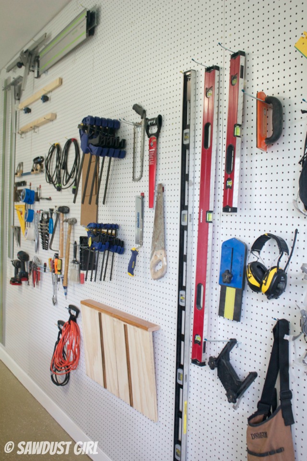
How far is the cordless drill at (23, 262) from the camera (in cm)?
332.6
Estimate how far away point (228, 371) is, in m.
1.327
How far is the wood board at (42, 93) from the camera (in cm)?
296.5
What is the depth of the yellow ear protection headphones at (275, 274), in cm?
115.2
